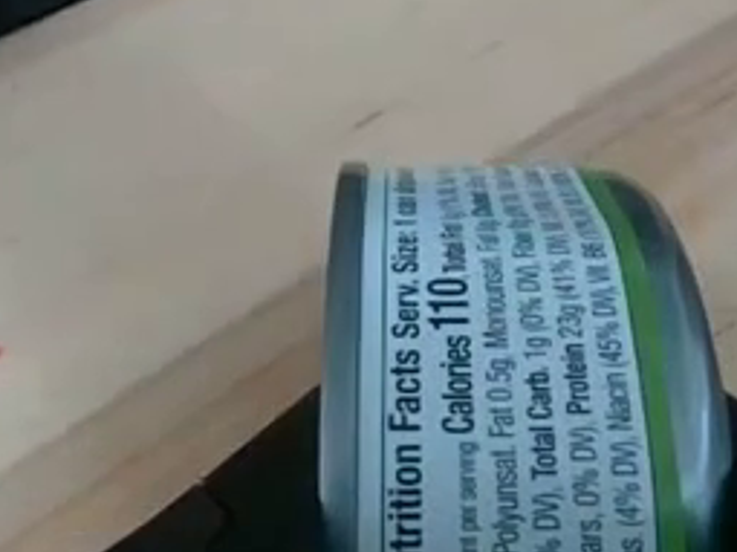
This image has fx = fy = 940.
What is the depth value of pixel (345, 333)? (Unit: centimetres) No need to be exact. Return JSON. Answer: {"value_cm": 8}
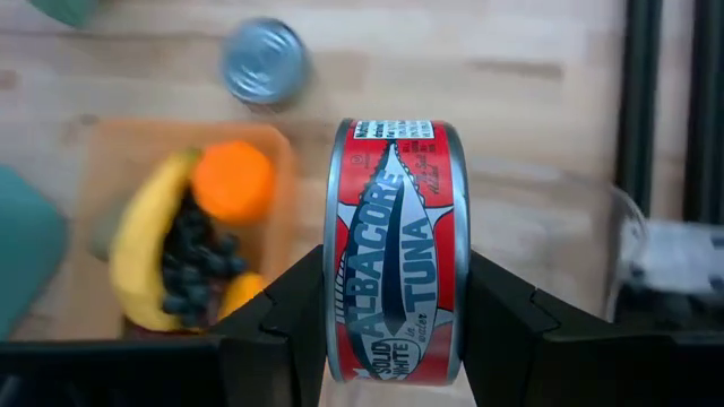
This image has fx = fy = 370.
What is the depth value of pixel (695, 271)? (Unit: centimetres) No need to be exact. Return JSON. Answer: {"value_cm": 27}
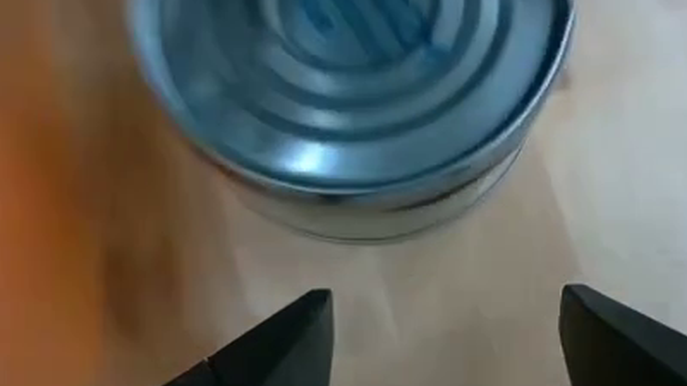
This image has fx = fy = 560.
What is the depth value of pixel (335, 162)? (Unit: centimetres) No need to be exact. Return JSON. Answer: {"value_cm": 10}
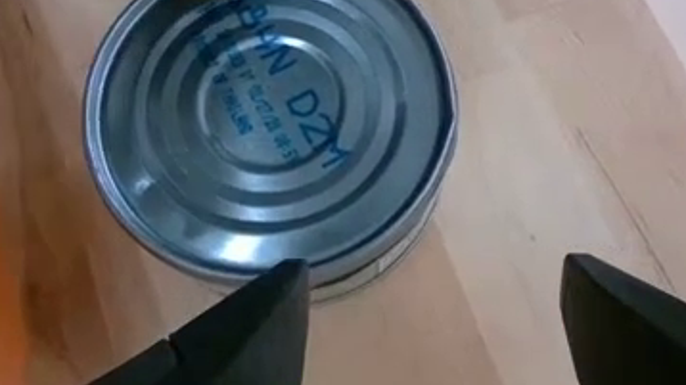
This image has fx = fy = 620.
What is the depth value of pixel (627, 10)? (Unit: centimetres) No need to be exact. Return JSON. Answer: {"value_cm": 18}
